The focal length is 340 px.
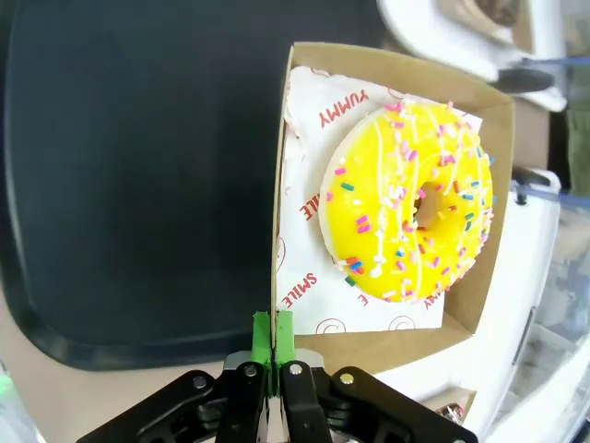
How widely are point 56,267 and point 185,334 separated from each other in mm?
104

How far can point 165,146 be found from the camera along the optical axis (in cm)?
19.0

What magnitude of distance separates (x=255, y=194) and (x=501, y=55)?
0.217 m

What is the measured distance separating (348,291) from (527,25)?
272 millimetres

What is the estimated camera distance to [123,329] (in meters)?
0.211

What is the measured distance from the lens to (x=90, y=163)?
18.5 centimetres

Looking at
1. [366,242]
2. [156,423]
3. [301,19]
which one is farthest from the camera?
[301,19]

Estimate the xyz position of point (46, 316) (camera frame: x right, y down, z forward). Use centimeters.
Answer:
(-18.2, 6.3, 20.0)

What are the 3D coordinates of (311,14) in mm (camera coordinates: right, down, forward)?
(13, -137, 181)

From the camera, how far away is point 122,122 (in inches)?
7.18

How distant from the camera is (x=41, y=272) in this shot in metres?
0.194

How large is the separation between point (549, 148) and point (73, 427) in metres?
0.503

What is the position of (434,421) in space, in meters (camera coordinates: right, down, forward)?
(0.039, 0.051, 0.075)

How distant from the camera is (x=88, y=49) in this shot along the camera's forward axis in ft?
0.547

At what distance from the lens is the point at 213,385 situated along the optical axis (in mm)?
92

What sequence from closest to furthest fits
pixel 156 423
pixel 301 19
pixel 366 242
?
pixel 156 423, pixel 366 242, pixel 301 19

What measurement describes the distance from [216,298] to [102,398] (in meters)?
0.142

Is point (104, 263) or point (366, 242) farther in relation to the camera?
point (104, 263)

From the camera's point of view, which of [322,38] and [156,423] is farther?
[322,38]

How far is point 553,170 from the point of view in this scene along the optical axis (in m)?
0.235

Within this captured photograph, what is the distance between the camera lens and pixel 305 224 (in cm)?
14.4

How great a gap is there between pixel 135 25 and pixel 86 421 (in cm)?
31.6

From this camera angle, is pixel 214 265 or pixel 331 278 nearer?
pixel 331 278
